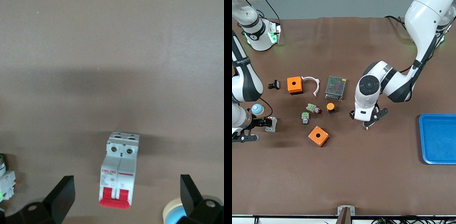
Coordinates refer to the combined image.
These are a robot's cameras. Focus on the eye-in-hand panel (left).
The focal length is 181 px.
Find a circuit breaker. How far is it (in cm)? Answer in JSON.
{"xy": [119, 169], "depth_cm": 19.0}
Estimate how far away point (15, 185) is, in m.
0.275
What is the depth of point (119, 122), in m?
0.244
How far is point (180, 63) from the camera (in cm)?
22.2
